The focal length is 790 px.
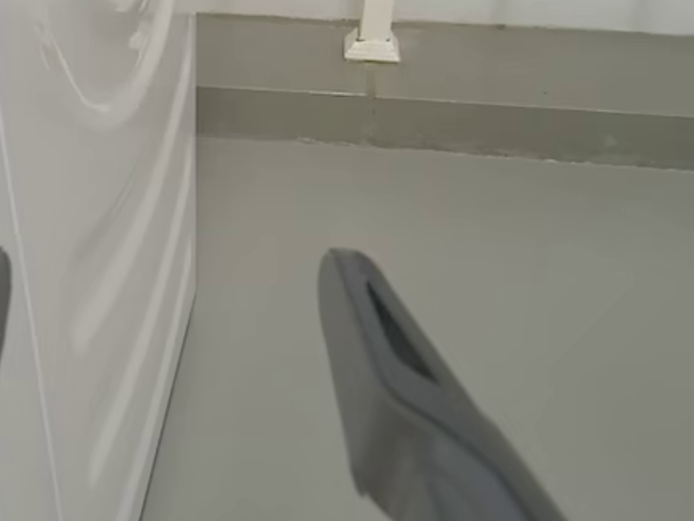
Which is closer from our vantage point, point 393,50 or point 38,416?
point 38,416

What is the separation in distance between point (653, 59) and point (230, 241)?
0.707 m

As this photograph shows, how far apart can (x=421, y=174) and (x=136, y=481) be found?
63.9 centimetres

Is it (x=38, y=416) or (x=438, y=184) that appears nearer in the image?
(x=38, y=416)

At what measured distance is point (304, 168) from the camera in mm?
1041

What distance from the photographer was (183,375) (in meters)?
0.713

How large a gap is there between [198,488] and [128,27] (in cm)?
38.2

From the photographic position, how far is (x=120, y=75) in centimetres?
37.5

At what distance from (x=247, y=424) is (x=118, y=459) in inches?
8.54

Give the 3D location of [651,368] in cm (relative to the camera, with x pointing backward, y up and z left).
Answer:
(-81.5, -9.8, -26.9)

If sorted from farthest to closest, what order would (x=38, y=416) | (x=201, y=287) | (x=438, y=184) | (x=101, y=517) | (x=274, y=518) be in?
(x=438, y=184) → (x=201, y=287) → (x=274, y=518) → (x=101, y=517) → (x=38, y=416)

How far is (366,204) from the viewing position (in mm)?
989

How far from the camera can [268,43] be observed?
3.894 feet

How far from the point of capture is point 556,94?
1.118 m

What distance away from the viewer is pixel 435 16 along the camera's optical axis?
1297mm

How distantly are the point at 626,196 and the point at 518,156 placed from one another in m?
0.137

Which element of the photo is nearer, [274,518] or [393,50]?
[274,518]

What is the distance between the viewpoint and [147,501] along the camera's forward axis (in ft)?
1.967

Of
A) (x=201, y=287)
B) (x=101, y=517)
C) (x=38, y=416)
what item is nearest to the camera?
(x=38, y=416)

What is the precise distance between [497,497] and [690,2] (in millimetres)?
1361

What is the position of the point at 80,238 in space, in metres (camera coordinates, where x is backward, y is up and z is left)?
(-0.330, 0.009, 0.117)

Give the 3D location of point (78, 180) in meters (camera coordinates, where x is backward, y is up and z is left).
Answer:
(-0.320, 0.034, 0.114)

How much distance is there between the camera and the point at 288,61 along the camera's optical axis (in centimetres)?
114.4
